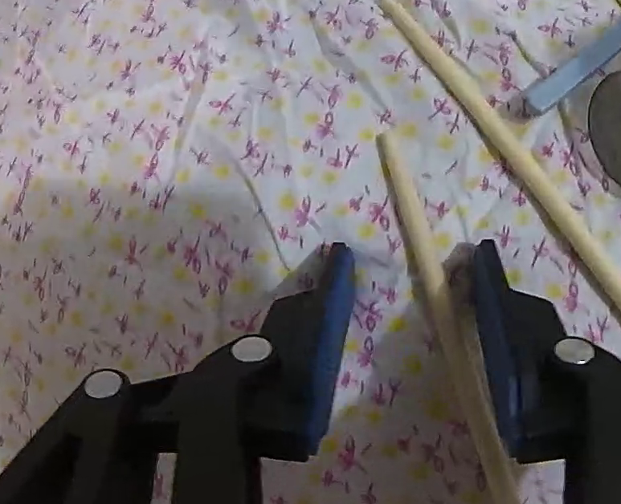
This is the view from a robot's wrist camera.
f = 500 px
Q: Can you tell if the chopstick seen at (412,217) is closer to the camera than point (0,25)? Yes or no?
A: yes
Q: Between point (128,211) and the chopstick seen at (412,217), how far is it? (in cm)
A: 8.2 cm
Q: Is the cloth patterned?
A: Yes, the cloth has a pattern on it.
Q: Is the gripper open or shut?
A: Open
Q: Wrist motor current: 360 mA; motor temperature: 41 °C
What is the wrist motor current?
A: 360 mA
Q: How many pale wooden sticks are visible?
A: There are two pale wooden sticks.
